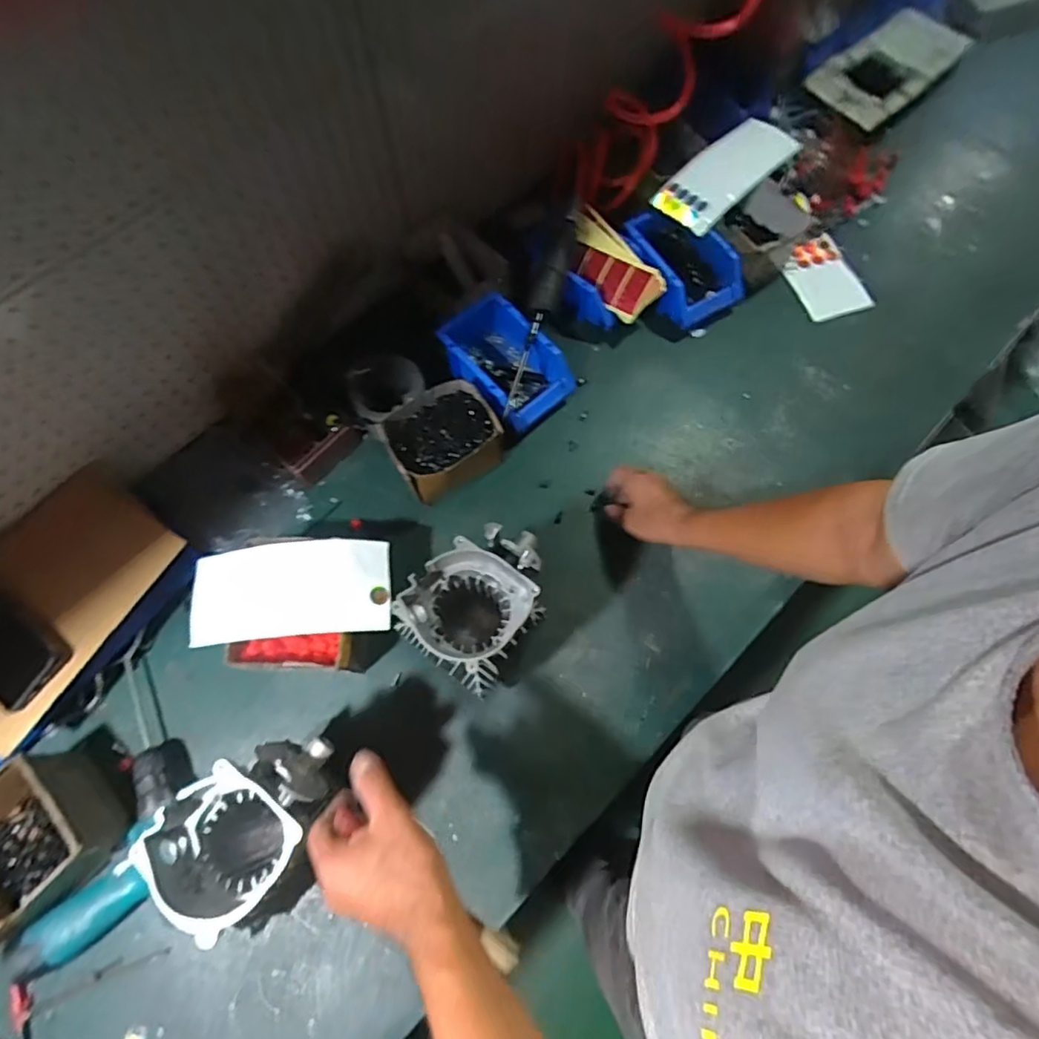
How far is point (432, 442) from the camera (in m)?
0.746
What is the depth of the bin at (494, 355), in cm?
84.6
